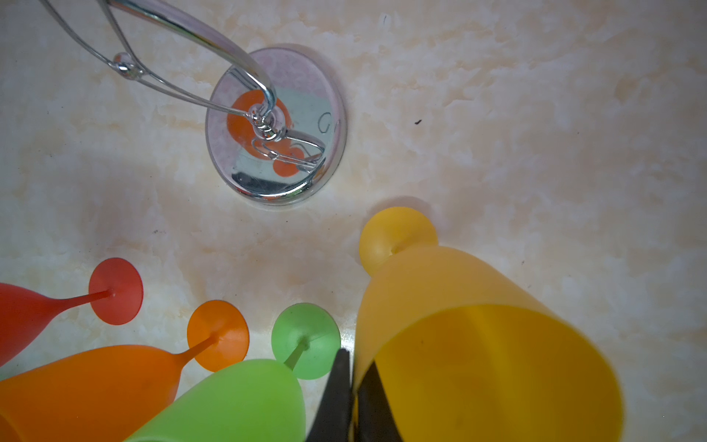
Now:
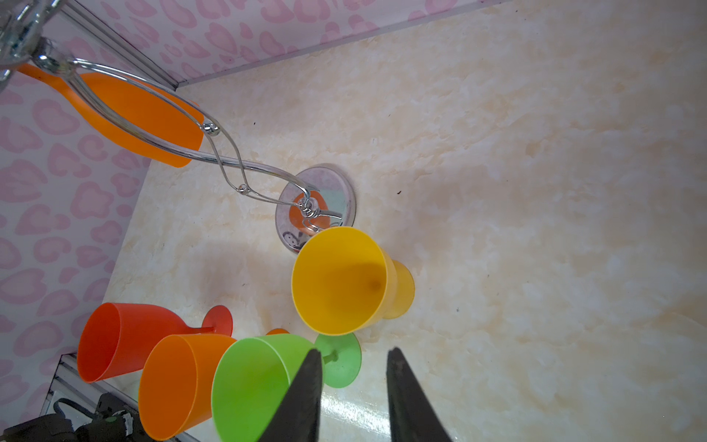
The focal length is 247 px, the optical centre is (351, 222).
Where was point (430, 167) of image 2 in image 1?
[472, 89]
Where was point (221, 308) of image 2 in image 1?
[119, 262]
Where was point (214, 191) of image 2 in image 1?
[81, 58]
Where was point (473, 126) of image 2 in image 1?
[550, 31]
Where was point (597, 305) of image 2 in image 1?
[640, 311]
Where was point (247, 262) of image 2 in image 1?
[160, 197]
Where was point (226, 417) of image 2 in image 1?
out of view
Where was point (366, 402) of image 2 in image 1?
hidden
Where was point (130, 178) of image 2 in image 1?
out of view
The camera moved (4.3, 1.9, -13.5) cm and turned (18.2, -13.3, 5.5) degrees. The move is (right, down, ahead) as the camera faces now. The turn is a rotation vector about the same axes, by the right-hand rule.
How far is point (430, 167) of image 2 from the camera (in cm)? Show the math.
Same point in image 1: (472, 89)
Lens distortion: small, but non-square pixels can throw off triangulation
Depth by eye ~ 36.5 cm
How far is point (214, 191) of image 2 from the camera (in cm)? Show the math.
Same point in image 1: (81, 58)
Lens distortion: small, but non-square pixels can throw off triangulation
Depth by eye ~ 54.1 cm
